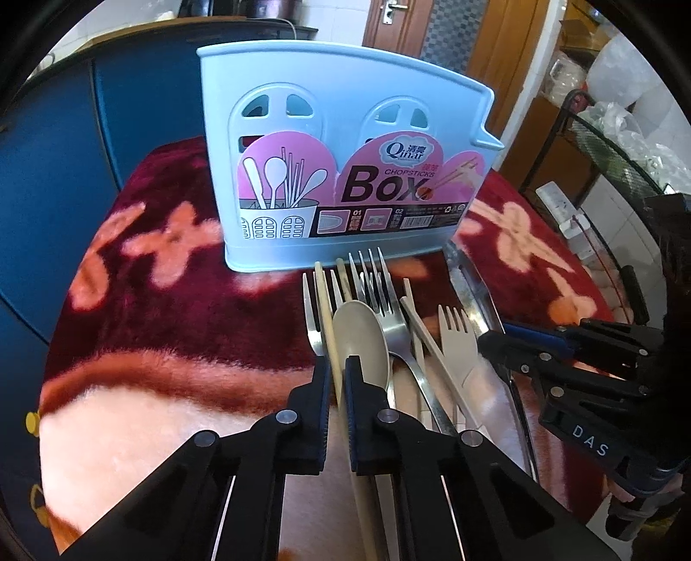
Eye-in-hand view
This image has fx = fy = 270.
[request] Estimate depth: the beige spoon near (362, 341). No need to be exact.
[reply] About 13 centimetres.
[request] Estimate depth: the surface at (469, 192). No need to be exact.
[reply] About 17 centimetres.
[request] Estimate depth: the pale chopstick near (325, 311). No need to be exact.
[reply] About 14 centimetres.
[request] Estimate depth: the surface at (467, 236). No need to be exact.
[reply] About 24 centimetres.
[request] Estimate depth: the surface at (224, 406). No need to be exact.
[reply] About 11 centimetres.
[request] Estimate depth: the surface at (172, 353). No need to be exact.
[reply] About 12 centimetres.
